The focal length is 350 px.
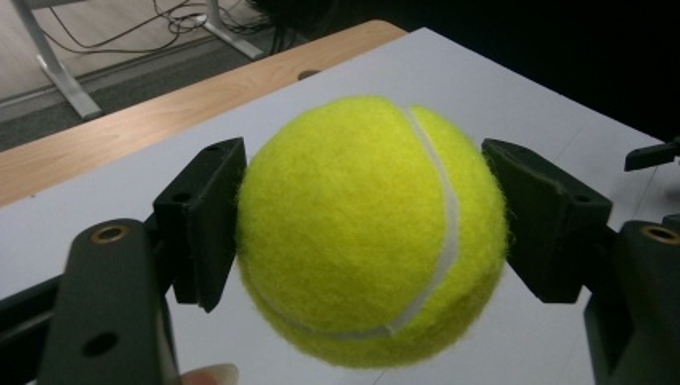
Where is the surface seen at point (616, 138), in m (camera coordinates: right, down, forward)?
(0.368, -0.072, 0.459)

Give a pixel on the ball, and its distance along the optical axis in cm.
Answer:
(369, 233), 7.1 cm

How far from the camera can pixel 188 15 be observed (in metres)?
2.022

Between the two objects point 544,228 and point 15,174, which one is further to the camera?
point 15,174

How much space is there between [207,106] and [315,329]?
417 millimetres

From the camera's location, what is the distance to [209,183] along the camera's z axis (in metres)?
0.082

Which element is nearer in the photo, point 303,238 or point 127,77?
point 303,238

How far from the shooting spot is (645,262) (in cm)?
6.3

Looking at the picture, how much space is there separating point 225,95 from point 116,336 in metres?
0.449

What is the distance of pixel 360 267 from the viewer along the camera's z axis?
71 millimetres

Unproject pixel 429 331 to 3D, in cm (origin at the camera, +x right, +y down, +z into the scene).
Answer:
(1.9, 3.0, 7.5)

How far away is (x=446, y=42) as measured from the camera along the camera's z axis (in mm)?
585

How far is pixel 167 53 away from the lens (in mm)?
1753

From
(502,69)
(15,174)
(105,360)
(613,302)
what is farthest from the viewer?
(502,69)

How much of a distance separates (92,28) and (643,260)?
2.406 m

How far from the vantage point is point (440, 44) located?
1.901 ft

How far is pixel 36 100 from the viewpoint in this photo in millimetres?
1397

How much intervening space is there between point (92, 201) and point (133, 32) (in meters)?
1.991
